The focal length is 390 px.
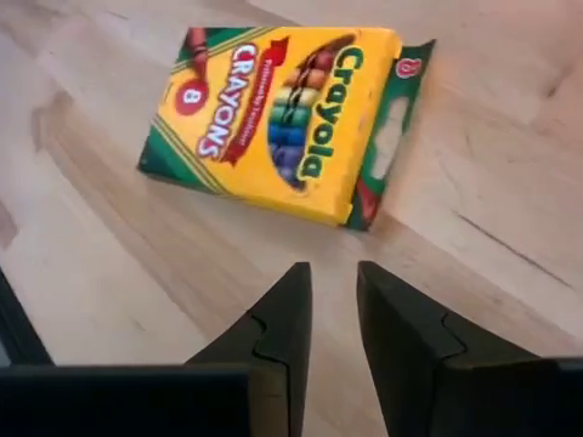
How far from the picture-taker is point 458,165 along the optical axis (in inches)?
4.90

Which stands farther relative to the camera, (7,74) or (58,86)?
(7,74)

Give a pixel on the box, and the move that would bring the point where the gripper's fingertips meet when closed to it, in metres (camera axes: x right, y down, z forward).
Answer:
[286,121], offset (-0.016, -0.054, 0.038)

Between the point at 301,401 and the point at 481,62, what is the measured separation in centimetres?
11.8

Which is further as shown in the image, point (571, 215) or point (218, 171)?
point (218, 171)

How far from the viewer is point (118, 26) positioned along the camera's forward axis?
0.226 meters

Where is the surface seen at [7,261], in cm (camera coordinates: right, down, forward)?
(-15.3, 2.3, 21.8)

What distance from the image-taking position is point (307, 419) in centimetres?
12.6

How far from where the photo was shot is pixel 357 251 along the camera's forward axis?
0.435 ft

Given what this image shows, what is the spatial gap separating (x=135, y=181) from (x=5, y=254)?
0.096 meters

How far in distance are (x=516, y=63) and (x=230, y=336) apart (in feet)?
0.399

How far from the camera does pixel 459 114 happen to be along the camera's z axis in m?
0.128

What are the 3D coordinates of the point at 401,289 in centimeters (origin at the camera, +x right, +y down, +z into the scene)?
(2.5, 1.6, 8.9)

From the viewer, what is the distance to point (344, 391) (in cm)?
12.3

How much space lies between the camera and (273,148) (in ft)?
0.481

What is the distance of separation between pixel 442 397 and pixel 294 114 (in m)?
0.110

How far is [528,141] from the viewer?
11.7 cm

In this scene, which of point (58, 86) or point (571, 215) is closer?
point (571, 215)
